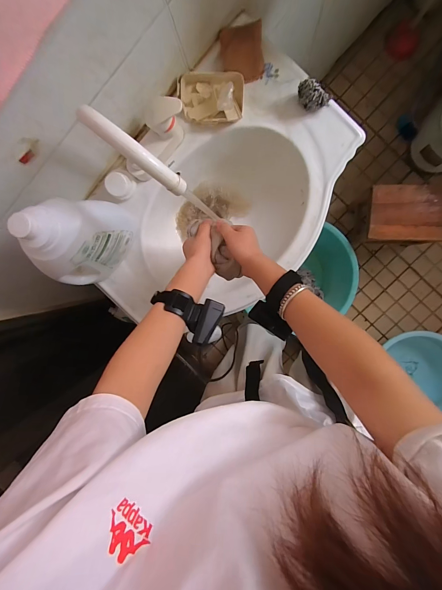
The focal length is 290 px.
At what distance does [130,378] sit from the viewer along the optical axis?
341 mm

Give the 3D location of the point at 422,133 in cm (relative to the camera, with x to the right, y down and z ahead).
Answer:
(82.7, -66.3, 117.6)

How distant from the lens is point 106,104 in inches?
19.45

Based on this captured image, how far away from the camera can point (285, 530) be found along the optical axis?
0.189 meters

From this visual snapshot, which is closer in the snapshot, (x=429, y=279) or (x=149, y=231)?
(x=149, y=231)

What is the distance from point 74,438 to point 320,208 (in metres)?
0.547

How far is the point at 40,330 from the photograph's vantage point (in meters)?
0.732

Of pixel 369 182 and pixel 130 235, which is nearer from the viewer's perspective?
pixel 130 235

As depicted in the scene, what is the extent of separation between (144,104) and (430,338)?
4.387 ft

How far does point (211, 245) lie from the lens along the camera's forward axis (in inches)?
19.16

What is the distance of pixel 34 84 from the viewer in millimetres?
380

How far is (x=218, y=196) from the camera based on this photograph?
2.286ft

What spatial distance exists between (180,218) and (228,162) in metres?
0.173

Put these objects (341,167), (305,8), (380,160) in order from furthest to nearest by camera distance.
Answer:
(380,160), (305,8), (341,167)

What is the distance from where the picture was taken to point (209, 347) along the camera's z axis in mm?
1374

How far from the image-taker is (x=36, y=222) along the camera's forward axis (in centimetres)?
37.2

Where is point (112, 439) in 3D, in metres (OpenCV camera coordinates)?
(-0.101, 0.134, 0.266)

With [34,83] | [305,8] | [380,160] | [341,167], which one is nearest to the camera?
[34,83]

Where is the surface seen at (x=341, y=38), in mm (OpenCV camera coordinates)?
(448, -955, 1066)

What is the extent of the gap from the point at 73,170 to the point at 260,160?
390 mm

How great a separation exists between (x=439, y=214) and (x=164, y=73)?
96.6 cm

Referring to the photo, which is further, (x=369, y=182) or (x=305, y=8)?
(x=369, y=182)

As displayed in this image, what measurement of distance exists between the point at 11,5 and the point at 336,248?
112.8cm
